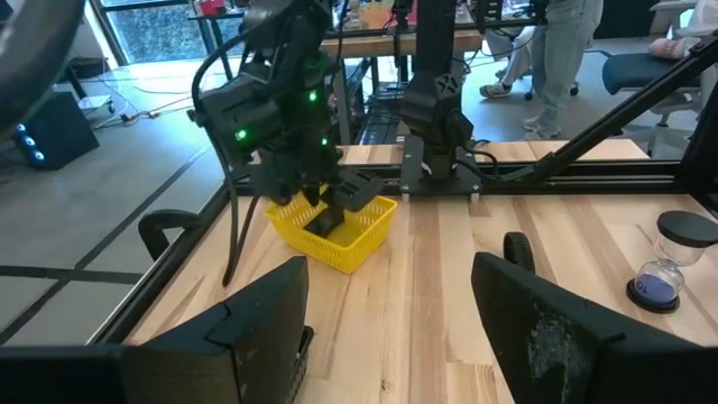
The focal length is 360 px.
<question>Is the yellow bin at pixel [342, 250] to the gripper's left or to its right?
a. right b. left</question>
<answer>b. left</answer>
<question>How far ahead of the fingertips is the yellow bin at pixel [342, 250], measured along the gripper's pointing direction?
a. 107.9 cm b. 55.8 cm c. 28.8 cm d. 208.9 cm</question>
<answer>c. 28.8 cm</answer>
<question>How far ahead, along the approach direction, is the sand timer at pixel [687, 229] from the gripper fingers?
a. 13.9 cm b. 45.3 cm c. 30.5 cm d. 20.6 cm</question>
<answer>d. 20.6 cm</answer>
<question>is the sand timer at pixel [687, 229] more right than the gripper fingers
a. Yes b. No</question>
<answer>a. Yes</answer>
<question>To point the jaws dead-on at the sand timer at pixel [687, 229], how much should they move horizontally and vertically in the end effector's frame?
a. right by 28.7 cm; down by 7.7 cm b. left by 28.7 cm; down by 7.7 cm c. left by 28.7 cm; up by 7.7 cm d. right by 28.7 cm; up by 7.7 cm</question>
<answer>a. right by 28.7 cm; down by 7.7 cm</answer>
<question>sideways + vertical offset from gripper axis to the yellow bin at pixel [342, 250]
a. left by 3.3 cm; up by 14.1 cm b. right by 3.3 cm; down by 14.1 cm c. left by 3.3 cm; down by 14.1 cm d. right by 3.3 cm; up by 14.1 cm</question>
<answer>c. left by 3.3 cm; down by 14.1 cm</answer>
